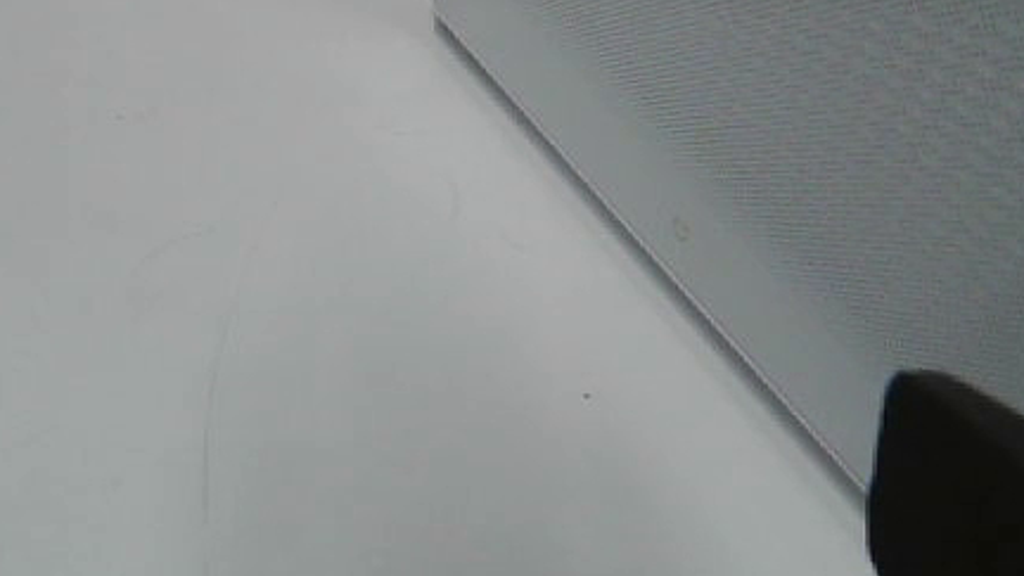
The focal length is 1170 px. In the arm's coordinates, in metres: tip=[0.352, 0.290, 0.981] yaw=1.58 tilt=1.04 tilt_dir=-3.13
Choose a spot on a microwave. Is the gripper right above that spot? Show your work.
Microwave: pixel (809, 62)
Spot straight below the gripper: below the image
Gap right in the image ≈ 0.115 m
Gap up in the image ≈ 0.199 m
Image right, in the arm's axes = (cos(yaw), sin(yaw)) = (cos(1.58), sin(1.58)) = (-0.009, 1.000)
Image up, in the arm's axes = (-sin(yaw), cos(yaw)) = (-1.000, -0.009)
Move = gap right × image right + gap up × image up = 0.115 × (-0.009, 1.000) + 0.199 × (-1.000, -0.009) = (-0.200, 0.113) m
Goal = tip + move = (0.352, 0.290) + (-0.200, 0.113) = (0.152, 0.403) m
Length of the move = √((-0.200)² + 0.113²) = 0.230 m
Lined up (within 0.02 m)? 0.230 ≥ 0.02, so no
